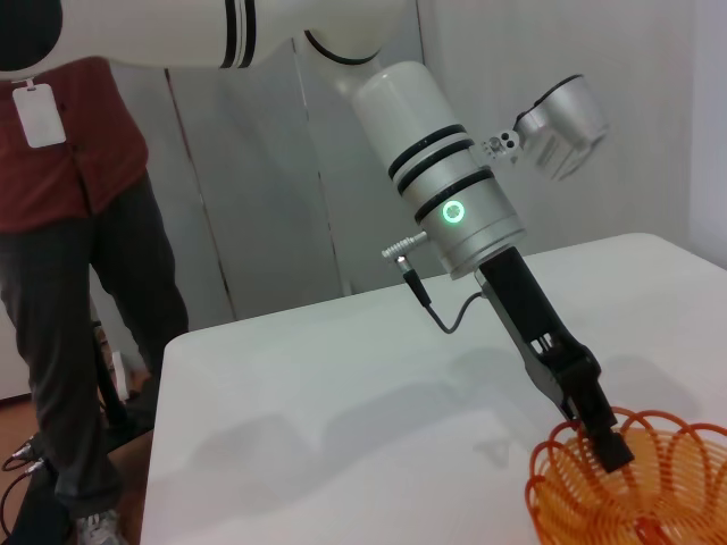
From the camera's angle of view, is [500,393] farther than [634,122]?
No

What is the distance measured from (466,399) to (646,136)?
649 millimetres

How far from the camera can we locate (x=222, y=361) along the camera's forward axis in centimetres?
69.6

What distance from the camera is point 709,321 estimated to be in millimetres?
654

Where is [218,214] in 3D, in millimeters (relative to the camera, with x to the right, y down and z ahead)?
(-469, -188, 2117)

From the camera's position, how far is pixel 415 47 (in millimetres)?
2061

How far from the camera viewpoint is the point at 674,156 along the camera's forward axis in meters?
0.990

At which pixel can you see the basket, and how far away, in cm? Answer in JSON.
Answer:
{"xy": [648, 488], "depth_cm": 41.2}

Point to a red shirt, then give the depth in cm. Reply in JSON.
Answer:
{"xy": [68, 148], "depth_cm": 123.5}

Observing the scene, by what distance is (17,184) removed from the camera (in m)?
1.197

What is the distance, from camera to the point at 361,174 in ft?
7.059

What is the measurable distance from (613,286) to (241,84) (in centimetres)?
150.6

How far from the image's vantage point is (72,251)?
129.3 cm

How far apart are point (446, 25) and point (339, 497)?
1.575 meters

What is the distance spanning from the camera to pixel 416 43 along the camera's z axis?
2063 millimetres

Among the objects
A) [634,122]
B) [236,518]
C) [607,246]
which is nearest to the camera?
[236,518]

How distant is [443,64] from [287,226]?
68.2 cm

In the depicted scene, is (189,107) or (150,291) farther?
(189,107)

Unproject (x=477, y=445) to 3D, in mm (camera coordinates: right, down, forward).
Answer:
(81, 131, 529)
